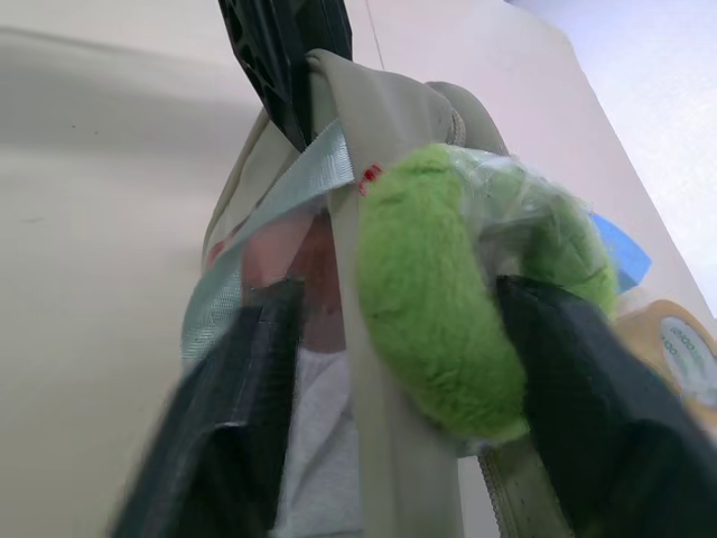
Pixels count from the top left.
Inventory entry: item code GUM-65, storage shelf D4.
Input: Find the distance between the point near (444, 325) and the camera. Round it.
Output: The point near (444, 325) has a depth from the camera of 8cm.
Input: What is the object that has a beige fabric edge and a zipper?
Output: It appears to be an open beige fabric bag or pouch.
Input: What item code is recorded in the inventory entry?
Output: The recorded item code is GUM-65.
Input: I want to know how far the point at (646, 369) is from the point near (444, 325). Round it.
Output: The Euclidean distance from the point at (646, 369) to the point near (444, 325) measures 3cm.
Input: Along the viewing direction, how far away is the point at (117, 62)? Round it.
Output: Measured from the camera, the point at (117, 62) is 30cm away.
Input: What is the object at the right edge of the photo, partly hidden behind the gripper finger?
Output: It appears to be a roll of tan tape with a pale label on its inner core.
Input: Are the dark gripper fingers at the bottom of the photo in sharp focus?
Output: No, the dark gripper fingers at the bottom of the photo appear blurred.
